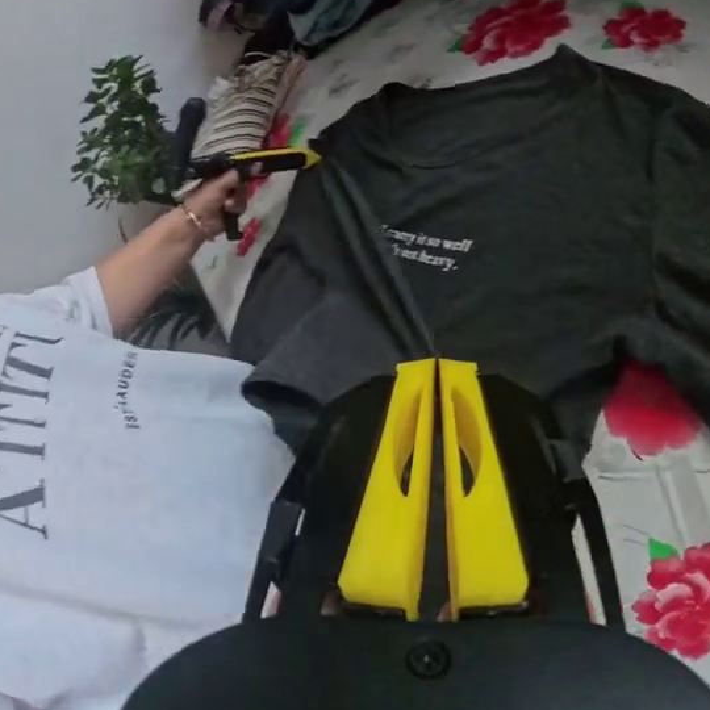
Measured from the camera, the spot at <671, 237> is 220 mm away.
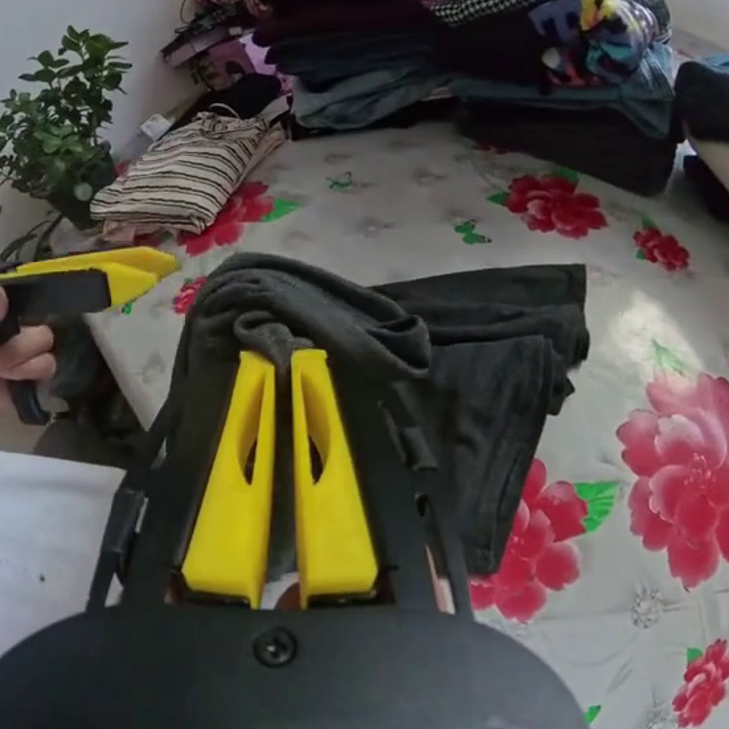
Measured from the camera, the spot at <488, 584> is 347 mm away.
